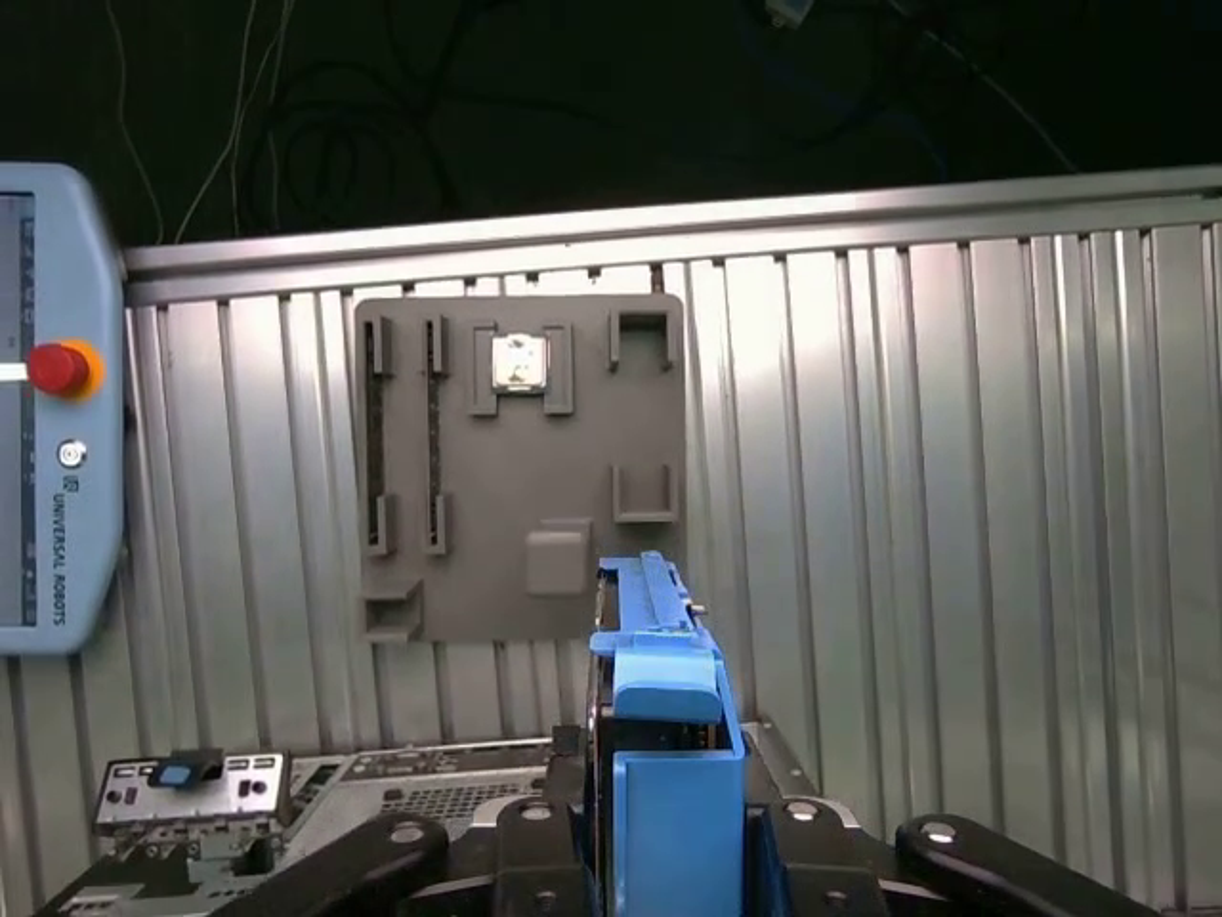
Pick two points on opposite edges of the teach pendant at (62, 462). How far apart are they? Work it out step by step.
Actual size ≈ 29.4 cm
Edges: (62, 165), (62, 654)
Size in pixels = 654 - 165 = 489 px
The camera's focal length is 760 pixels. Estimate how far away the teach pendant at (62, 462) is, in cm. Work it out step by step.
Distance = focal length * actual size / size in pixels = 760 * 29.4 / 489 = 45.7 cm
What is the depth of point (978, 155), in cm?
133.0
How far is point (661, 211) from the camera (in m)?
0.48
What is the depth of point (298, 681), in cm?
49.2
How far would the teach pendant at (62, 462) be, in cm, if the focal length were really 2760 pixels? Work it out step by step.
Distance = focal length * actual size / size in pixels = 2760 * 29.4 / 489 = 165.9 cm
